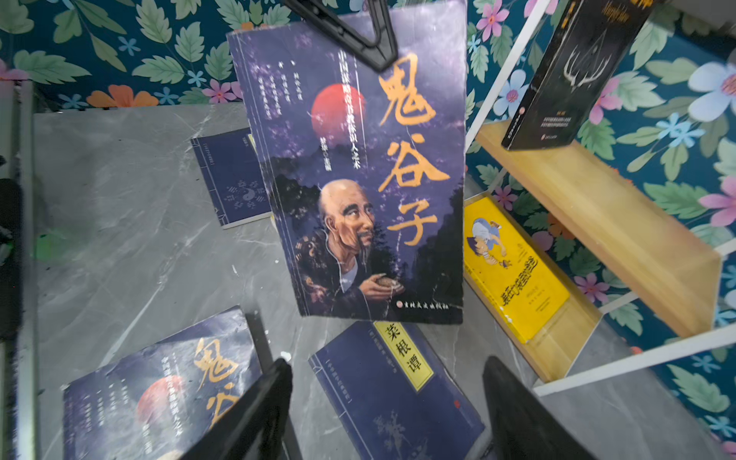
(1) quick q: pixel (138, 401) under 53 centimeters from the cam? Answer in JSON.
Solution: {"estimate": true}
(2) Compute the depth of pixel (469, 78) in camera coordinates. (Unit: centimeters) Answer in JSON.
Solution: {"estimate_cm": 63.2}
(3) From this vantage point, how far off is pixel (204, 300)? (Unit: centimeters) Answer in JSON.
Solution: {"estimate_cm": 31.1}
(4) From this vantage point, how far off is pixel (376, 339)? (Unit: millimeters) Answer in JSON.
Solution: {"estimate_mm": 332}
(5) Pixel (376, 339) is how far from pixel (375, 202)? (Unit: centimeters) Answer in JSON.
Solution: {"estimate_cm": 20.7}
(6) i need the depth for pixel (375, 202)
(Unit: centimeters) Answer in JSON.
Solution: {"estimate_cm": 19.3}
